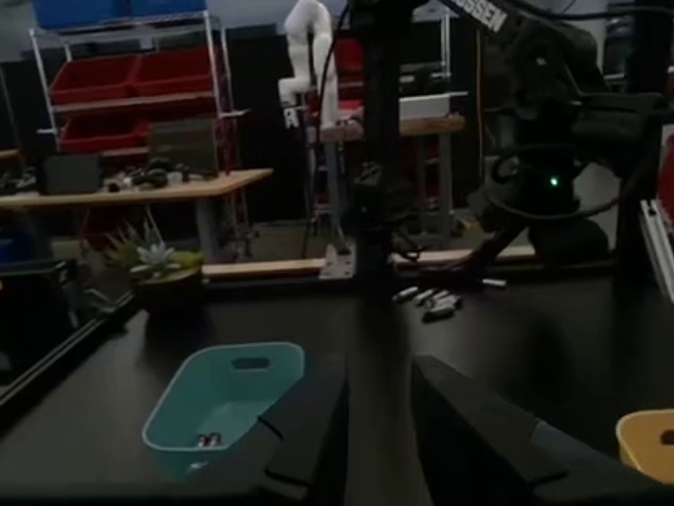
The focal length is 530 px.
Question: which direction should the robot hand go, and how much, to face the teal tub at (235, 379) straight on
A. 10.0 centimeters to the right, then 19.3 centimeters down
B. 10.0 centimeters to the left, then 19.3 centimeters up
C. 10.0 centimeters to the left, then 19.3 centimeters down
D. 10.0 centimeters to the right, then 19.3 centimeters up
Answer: C.

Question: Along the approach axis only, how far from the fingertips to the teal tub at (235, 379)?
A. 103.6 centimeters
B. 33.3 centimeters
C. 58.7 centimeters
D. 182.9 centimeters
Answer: B.

